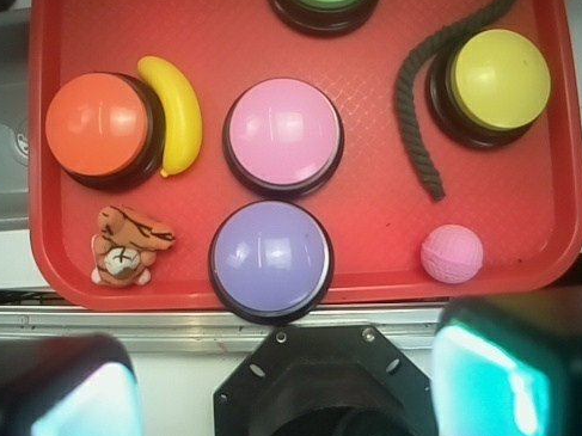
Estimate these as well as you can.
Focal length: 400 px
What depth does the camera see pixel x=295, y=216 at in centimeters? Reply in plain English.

That's 25.6 cm.

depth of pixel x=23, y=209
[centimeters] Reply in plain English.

Pixel x=23, y=209 sits about 28.6 cm away.

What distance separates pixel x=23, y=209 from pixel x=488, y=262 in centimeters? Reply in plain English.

35.2 cm

